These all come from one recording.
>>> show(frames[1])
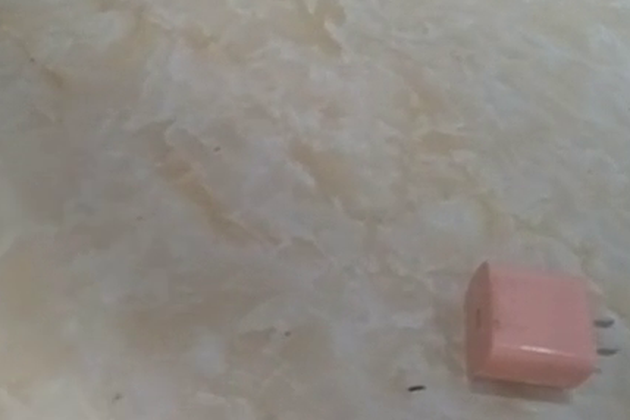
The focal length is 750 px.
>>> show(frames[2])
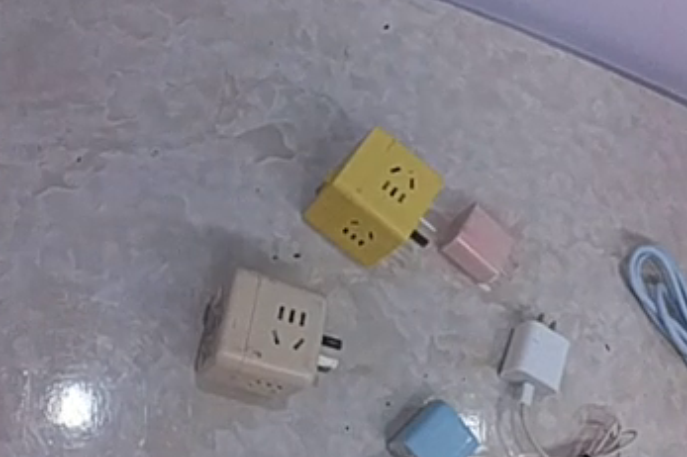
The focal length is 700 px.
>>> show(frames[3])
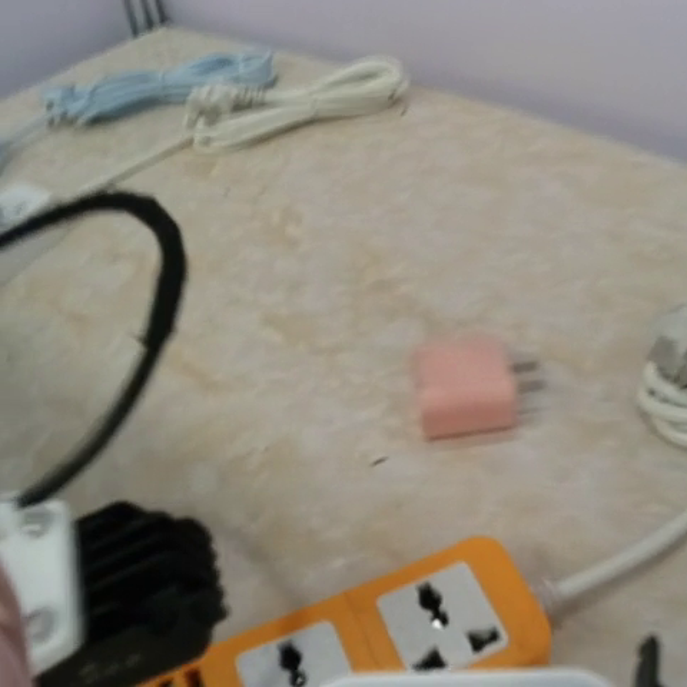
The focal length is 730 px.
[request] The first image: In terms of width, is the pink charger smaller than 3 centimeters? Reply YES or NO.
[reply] NO
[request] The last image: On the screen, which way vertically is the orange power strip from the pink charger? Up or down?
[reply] Down
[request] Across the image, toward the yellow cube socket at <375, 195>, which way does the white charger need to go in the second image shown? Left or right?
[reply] Left
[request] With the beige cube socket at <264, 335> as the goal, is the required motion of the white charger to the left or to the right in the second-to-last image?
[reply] Left
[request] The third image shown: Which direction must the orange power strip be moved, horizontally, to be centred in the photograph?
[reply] Left
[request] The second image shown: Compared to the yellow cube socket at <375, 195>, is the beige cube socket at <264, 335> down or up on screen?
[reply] Down
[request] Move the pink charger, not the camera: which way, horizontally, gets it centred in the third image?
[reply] Left
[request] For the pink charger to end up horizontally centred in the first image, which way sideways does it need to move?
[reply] Left
